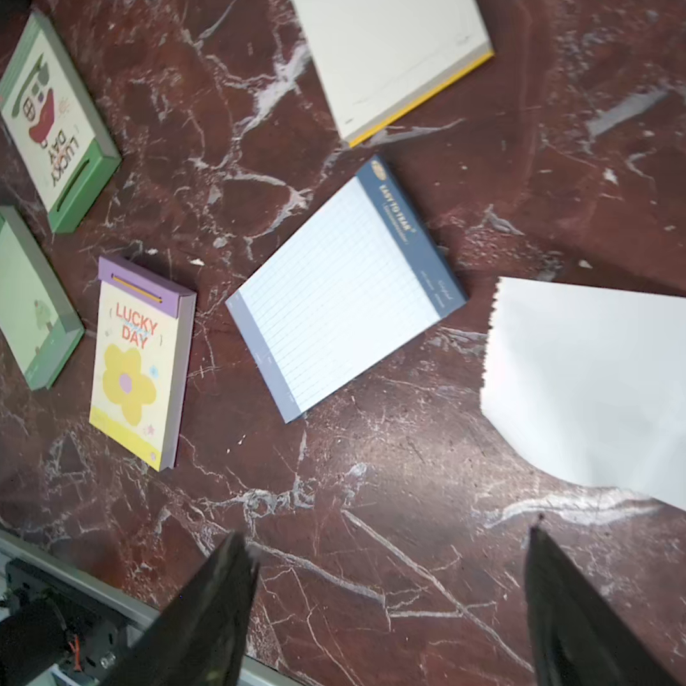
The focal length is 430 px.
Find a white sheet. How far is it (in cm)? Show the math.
Pixel: (630, 384)
Edges: (605, 486), (646, 294)
Span in pixels = √((646 − 605)² + (486 − 294)²) = 196 px
Actual span ≈ 8.8 cm
Distance from the camera = focal length × actual span ÷ span in pixels = 430 × 8.8 ÷ 196 = 19.3 cm
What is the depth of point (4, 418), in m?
0.478
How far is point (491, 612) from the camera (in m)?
0.255
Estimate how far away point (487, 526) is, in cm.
25.1
